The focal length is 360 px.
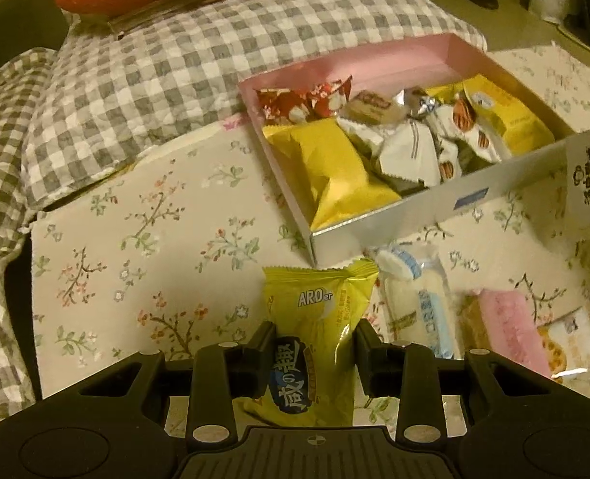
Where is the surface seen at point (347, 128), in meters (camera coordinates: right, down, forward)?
(0.038, -0.082, 0.255)

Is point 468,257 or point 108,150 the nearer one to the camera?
point 468,257

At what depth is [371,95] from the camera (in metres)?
0.310

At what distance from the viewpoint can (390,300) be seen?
0.732ft

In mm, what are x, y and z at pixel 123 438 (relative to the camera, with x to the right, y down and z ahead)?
(-33, 37, 55)

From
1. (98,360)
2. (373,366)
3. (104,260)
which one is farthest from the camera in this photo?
(104,260)

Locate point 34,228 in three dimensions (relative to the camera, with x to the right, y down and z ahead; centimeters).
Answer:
(-25.8, -1.1, 28.9)

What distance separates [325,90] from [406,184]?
127 mm

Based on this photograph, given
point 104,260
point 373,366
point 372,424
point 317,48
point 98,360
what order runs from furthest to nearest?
point 317,48
point 104,260
point 98,360
point 372,424
point 373,366

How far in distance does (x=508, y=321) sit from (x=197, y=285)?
0.209 meters

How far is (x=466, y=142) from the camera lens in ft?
0.786

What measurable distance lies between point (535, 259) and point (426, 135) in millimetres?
126

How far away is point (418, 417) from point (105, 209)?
12.51 inches

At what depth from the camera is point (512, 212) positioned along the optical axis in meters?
0.251

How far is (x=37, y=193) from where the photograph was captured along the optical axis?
0.943 feet

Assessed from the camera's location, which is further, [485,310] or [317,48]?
[317,48]

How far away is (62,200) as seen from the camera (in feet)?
1.022

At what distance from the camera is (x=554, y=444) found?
45mm

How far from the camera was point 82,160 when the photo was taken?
0.305 meters

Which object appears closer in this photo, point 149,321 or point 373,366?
point 373,366

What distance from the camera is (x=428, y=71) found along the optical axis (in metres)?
0.362

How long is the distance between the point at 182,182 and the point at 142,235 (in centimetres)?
6.0

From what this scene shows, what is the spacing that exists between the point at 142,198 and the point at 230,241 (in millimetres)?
103
